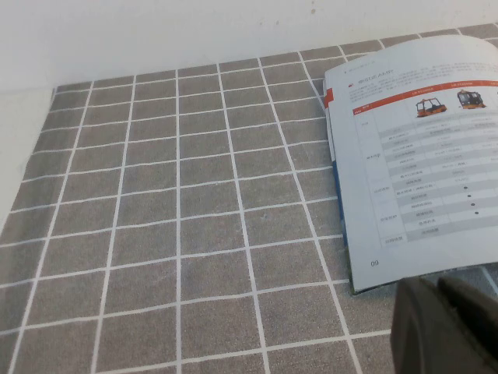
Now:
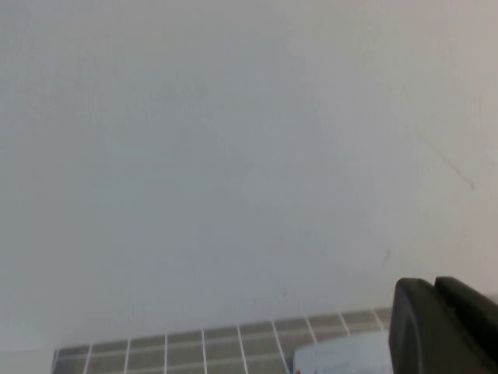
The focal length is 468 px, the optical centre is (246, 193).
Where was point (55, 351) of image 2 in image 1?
[53, 88]
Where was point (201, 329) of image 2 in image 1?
[216, 63]
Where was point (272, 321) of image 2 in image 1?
[298, 52]
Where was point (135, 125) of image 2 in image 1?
out of view
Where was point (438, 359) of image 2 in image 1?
on the gripper
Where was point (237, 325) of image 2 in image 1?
[256, 57]
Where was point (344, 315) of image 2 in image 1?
[381, 40]
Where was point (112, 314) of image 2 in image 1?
[110, 42]
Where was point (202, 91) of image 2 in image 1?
out of view
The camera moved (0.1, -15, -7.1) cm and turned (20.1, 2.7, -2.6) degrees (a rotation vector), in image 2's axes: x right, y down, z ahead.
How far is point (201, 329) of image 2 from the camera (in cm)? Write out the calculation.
Match in image 1: (216, 63)
Lens distortion: small
Without the rotation = (216, 63) rotated by (-20.1, -2.7, 2.6) degrees = (197, 229)
Disparity in y = 229 - 329 = -100 px
Pixels from centre = 229 - 193 = 36 px
Depth = (focal length × move down - pixels from centre × move ahead) / disparity = (468 × (-15) - 36 × (-7.1)) / (-100) = (-7020 - (-255.6)) / (-100) = -6764.4 / (-100) = 67.6 cm
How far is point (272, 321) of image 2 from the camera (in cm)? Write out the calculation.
Match in image 1: (298, 52)
Lens distortion: small
Without the rotation = (298, 52) rotated by (-20.1, -2.7, 2.6) degrees = (276, 222)
Disparity in y = 222 - 321 = -99 px
Pixels from centre = 222 - 193 = 29 px
Depth = (focal length × move down - pixels from centre × move ahead) / disparity = (468 × (-15) - 29 × (-7.1)) / (-99) = (-7020 - (-205.9)) / (-99) = -6814.1 / (-99) = 68.8 cm
